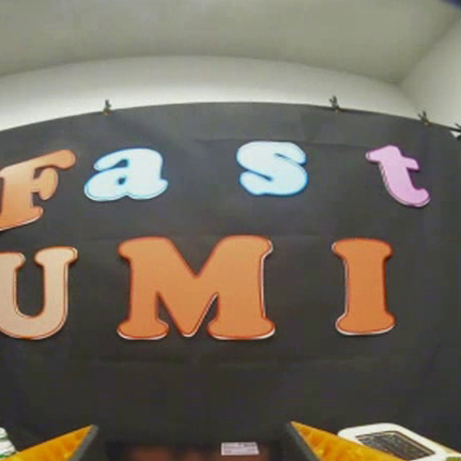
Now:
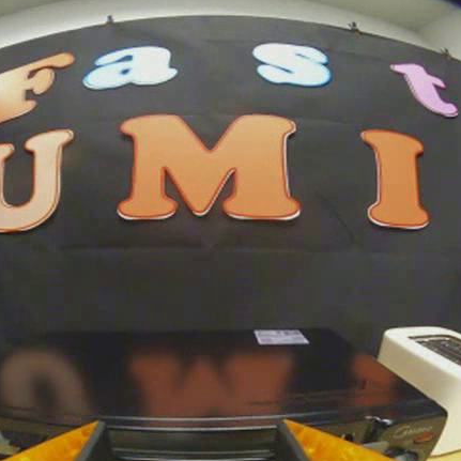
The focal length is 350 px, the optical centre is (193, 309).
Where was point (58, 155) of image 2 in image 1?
[64, 273]
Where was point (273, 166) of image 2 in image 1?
[251, 289]
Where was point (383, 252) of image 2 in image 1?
[350, 358]
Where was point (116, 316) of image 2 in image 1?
[117, 416]
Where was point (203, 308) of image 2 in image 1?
[191, 412]
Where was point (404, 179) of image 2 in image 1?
[372, 285]
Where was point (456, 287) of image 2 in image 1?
[420, 379]
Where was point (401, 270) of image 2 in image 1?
[367, 371]
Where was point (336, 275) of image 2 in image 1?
[306, 381]
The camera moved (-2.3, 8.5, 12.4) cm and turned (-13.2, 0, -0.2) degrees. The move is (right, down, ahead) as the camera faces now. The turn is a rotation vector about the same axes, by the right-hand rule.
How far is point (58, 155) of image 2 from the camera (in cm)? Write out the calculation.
In image 1: (64, 273)
Lens distortion: too large to triangulate
Depth ≈ 61.1 cm
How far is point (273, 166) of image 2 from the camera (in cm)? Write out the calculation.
In image 1: (251, 289)
Lens distortion: too large to triangulate
Depth ≈ 58.1 cm
